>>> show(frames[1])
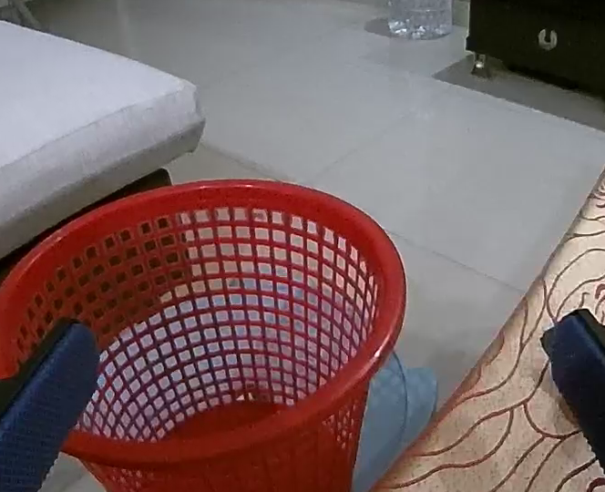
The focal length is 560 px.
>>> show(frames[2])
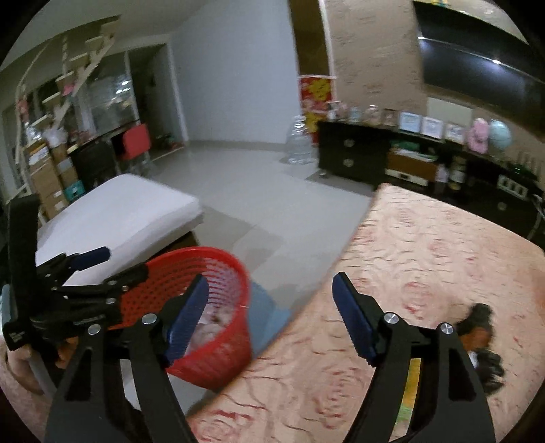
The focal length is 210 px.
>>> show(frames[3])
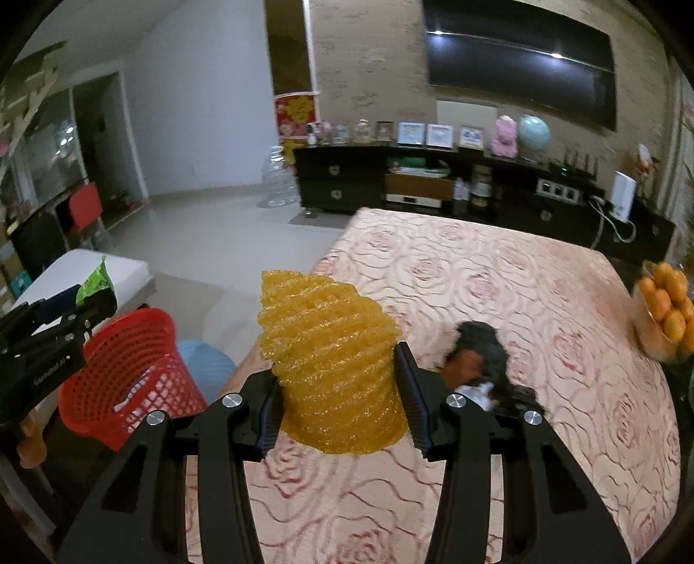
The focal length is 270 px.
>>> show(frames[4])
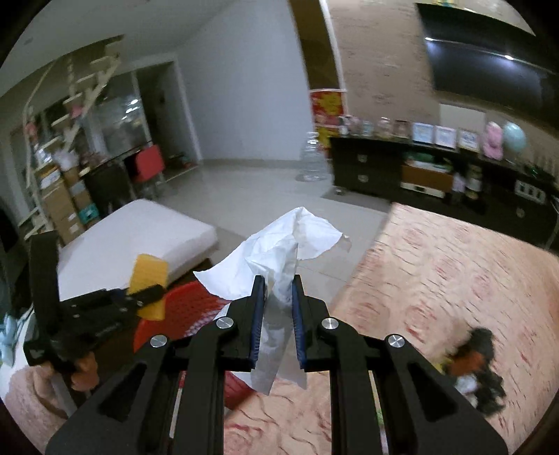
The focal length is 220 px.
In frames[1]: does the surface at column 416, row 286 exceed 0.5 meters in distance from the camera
yes
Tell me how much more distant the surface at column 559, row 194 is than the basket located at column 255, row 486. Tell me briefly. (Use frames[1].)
0.850 meters farther.
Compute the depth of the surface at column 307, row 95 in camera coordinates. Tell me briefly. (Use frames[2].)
Estimated at 1.633 meters.
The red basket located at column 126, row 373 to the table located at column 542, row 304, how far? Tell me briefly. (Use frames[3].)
Looks like 0.659 meters.
